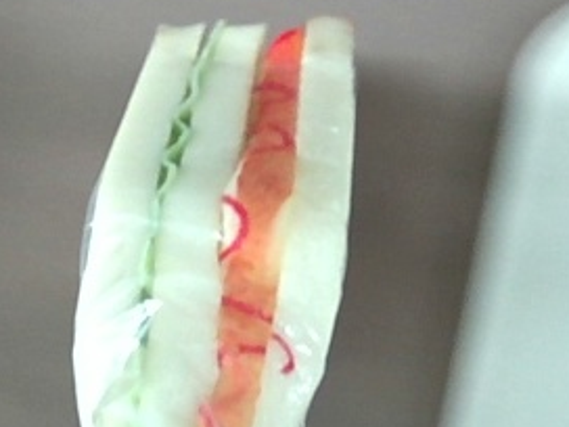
What is the distance between the camera and the sandwich @ (216, 308)? Measure in cm. Use a full sentence. In camera coordinates, the sandwich @ (216, 308) has a depth of 13.7 centimeters.
Compute the depth difference, the surface at (49, 317) minus the surface at (279, 187). Measure in cm. Use a full sentence. The depth gap between the surface at (279, 187) and the farther surface at (49, 317) is 17.7 centimeters.
When you look at this photo, can you tell me which of the two, the surface at (153, 191) or the surface at (390, 310), is positioned farther away from the camera that took it? Use a full sentence. Between the surface at (153, 191) and the surface at (390, 310), the greater distance from the camera belongs to the surface at (390, 310).
Guess how far the surface at (377, 411) is from the lens. Measure in cm. Use a full sentence. Seen from the camera, the surface at (377, 411) lies at a depth of 32.9 centimeters.
What depth would a depth sensor at the camera report for the surface at (373, 220)? Measure in cm. Use a full sentence. From the viewpoint of this photo, the surface at (373, 220) is 30.4 centimeters away.
